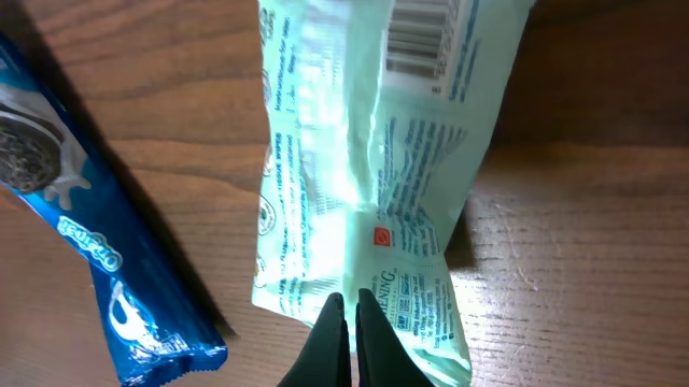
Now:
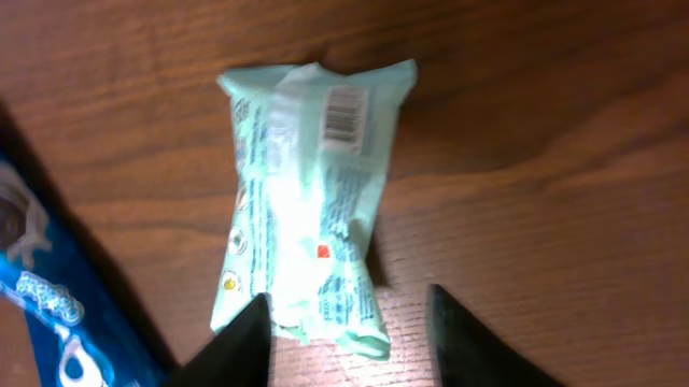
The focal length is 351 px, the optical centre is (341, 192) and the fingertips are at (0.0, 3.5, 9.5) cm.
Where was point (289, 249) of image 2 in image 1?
[332, 232]
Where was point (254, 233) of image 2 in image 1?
[285, 208]
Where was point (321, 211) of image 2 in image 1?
[379, 181]
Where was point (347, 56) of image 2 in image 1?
out of view
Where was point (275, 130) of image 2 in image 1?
[307, 58]
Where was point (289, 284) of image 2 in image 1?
[332, 276]
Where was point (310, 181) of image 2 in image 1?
[364, 138]
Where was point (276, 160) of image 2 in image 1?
[309, 106]
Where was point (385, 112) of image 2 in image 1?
[499, 21]
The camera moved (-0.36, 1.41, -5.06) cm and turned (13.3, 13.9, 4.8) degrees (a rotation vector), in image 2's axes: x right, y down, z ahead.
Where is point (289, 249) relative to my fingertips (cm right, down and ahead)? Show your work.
Same point in image 1: (332, 232)
Lens distortion: small
Without the rotation = (332, 232) rotated by (-13.3, -13.9, -4.8) degrees = (249, 326)
Shift in y = 326 - 249 = 77 px
Pixels from centre = 326 - 192 = 134 px
Depth = (focal length · move down - pixels from centre · move ahead) / shift = (351 · 1.41 - 134 · (-5.06)) / 77 = (494.91 - (-678.04)) / 77 = 1172.95 / 77 = 15.2 cm
Right of the camera = (x - centre x) · depth / focal length = (289 - 341) · 15.2 / 351 = -2.3 cm
Down from the camera = (y - centre y) · depth / focal length = (249 - 192) · 15.2 / 351 = 2.5 cm
Offset = (right, down, depth) - fingertips = (-2.3, 2.5, 15.2) - (0.0, 3.5, 9.5) = (-2.3, -1.0, 5.7) cm
If I closed now, would that point be between the fingertips? no
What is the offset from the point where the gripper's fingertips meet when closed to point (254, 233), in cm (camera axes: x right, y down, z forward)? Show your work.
Same point in image 1: (285, 208)
Lens distortion: small
Without the rotation = (285, 208) rotated by (-13.3, -13.9, -4.8) degrees = (193, 306)
Shift in y = 306 - 233 = 73 px
Pixels from centre = 306 - 192 = 114 px
Depth = (focal length · move down - pixels from centre · move ahead) / shift = (351 · 1.41 - 114 · (-5.06)) / 73 = (494.91 - (-576.84)) / 73 = 1071.75 / 73 = 14.7 cm
Right of the camera = (x - centre x) · depth / focal length = (254 - 341) · 14.7 / 351 = -3.6 cm
Down from the camera = (y - centre y) · depth / focal length = (233 - 192) · 14.7 / 351 = 1.7 cm
Offset = (right, down, depth) - fingertips = (-3.6, 1.7, 14.7) - (0.0, 3.5, 9.5) = (-3.6, -1.8, 5.2) cm
If I closed now, would that point be between the fingertips? no
